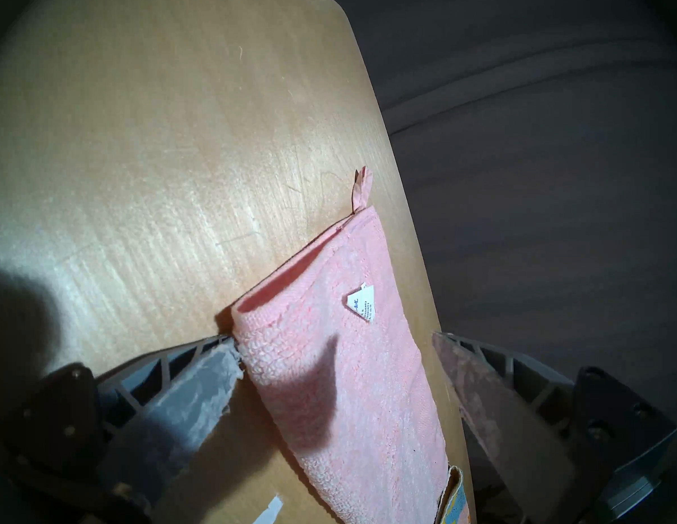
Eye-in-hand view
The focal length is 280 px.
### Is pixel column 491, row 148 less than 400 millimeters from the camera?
no

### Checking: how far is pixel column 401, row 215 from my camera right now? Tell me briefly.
Looking through the camera, pixel column 401, row 215 is about 339 millimeters away.

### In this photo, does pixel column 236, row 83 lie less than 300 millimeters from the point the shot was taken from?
yes

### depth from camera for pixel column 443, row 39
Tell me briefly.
The z-distance from the camera to pixel column 443, row 39 is 684 millimeters.

